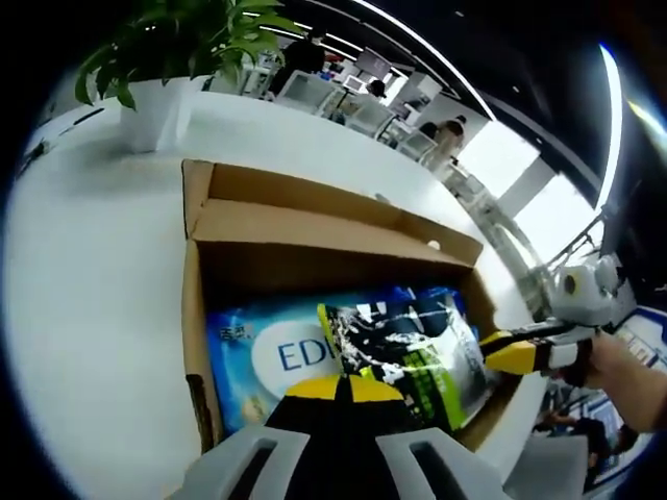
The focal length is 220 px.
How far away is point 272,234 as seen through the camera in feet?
0.408

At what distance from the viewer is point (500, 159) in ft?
11.170

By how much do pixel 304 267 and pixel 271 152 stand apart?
0.336m

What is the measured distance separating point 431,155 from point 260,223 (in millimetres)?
3435

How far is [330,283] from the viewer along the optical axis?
16.3 cm

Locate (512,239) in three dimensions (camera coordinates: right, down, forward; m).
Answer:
(1.842, -0.378, 1.892)

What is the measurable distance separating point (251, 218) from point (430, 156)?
11.268 ft

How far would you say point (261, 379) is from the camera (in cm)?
11.6

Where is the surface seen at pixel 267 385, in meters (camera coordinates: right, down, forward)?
(-0.046, 0.068, 0.115)

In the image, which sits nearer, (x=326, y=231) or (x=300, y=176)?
(x=326, y=231)

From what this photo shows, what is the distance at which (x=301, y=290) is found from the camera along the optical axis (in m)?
0.156

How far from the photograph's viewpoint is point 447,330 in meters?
0.182

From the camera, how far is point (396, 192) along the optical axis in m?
0.536

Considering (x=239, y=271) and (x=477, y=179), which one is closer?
(x=239, y=271)

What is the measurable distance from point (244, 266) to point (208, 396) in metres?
0.072

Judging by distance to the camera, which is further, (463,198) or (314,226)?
(463,198)

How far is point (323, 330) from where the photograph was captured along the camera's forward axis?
0.145 meters

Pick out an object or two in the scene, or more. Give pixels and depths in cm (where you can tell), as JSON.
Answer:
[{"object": "blue soft pack", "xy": [271, 354], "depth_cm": 12.8}, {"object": "table", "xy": [94, 260]}, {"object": "person", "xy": [448, 135], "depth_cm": 246.6}, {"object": "potted green plant", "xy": [172, 63]}, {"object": "brown cardboard shoe box", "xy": [313, 224]}]
